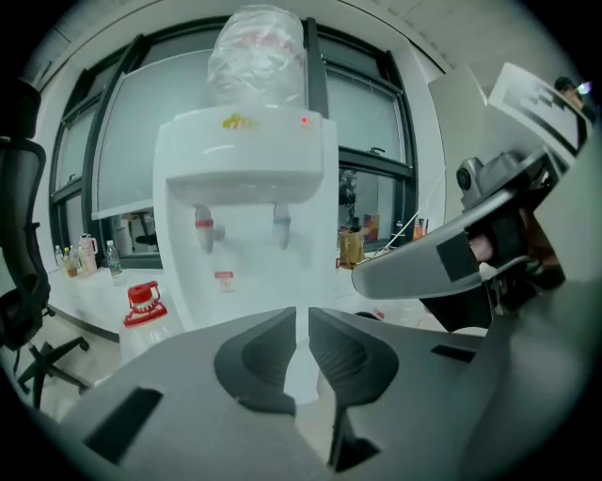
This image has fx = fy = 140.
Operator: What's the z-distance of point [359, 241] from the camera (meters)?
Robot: 0.699 m
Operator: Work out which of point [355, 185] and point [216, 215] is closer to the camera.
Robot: point [216, 215]
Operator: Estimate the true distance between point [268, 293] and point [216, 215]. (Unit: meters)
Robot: 0.166 m
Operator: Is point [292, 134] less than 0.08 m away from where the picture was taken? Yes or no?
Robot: no
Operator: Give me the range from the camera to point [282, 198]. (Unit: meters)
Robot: 0.222 m
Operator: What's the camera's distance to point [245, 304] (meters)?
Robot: 0.246 m
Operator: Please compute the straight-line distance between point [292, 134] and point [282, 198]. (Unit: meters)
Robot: 0.099 m
